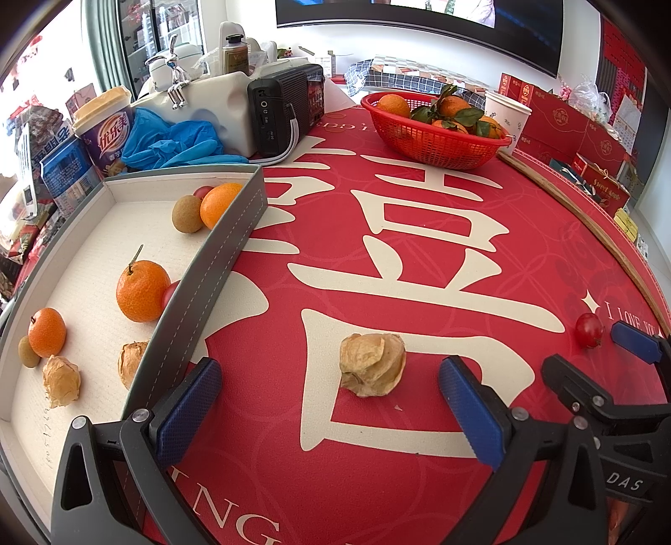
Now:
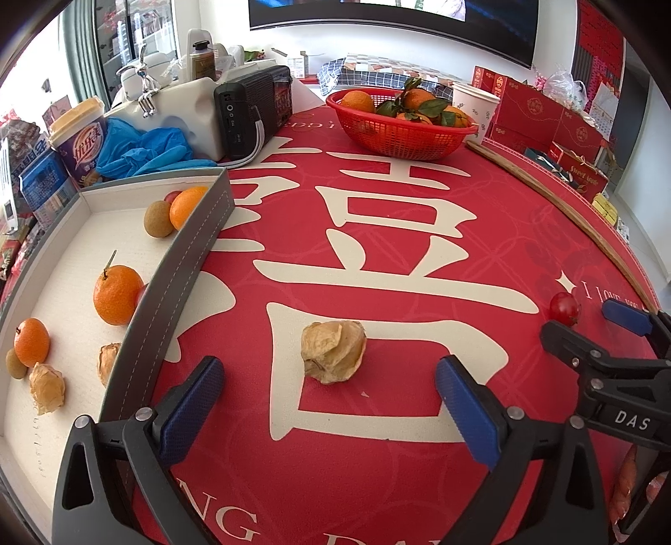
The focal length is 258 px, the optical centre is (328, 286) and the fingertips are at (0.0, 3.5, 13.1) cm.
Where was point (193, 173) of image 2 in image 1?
[226, 169]
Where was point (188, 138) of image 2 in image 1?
[219, 133]
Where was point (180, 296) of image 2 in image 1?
[210, 297]
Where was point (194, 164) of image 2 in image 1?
[225, 160]
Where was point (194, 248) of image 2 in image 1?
[227, 247]
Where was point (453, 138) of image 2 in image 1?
[488, 149]
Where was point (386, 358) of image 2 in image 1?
[421, 373]
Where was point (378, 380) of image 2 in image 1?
[413, 394]
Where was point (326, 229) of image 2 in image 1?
[363, 235]
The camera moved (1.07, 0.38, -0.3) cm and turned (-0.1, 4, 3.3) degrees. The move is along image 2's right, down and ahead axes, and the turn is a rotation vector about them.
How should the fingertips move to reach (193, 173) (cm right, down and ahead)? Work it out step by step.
Match in image 1: (226, 169)
Lens distortion: too large to triangulate
Depth by eye: about 16.4 cm
Right of the camera: about -10.3 cm
Down from the camera: about -8.6 cm
From the fingertips = (right, down, depth) - fingertips = (-10.3, -8.6, 16.4) - (0.0, 3.5, 13.1) = (-10.3, -12.1, 3.3) cm
Between the fingers? no
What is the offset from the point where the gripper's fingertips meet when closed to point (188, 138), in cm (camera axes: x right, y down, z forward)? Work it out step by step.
Match in image 1: (219, 133)
Lens distortion: too large to triangulate
Depth by eye: about 20.7 cm
Right of the camera: about -14.6 cm
Down from the camera: about -15.3 cm
From the fingertips = (right, down, depth) - fingertips = (-14.6, -15.3, 20.7) - (0.0, 3.5, 13.1) = (-14.6, -18.8, 7.6) cm
Between the fingers? no
